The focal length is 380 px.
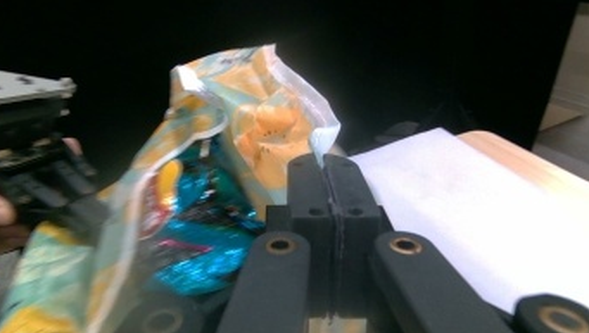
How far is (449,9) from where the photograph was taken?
4.415 ft

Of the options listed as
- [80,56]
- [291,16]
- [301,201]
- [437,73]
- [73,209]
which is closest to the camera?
[301,201]

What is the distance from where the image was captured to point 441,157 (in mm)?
509

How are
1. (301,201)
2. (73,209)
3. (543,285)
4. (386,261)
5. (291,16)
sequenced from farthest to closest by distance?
(291,16) → (543,285) → (73,209) → (301,201) → (386,261)

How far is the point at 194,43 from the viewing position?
1.18 m

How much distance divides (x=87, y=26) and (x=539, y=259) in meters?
1.16

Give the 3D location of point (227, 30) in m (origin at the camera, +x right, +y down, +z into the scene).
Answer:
(-0.218, -0.442, 1.202)

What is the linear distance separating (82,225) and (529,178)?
1.606 feet

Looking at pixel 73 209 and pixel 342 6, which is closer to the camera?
pixel 73 209

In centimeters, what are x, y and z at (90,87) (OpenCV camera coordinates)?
(-60.7, -23.7, 109.4)

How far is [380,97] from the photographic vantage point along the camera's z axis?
63.03 inches

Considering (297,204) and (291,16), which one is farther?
(291,16)

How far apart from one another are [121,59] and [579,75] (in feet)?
5.34

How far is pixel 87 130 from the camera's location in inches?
44.89

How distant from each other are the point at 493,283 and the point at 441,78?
1.32 m

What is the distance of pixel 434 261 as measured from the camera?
6.6 centimetres

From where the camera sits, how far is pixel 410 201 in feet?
1.45

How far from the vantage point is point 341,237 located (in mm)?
81

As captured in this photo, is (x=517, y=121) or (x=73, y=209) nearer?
(x=73, y=209)

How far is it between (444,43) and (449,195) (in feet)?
3.84

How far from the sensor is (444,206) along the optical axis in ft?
1.40

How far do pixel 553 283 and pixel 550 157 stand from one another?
1.60m

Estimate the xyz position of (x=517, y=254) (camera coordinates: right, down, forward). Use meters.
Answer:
(0.209, 0.083, 0.356)
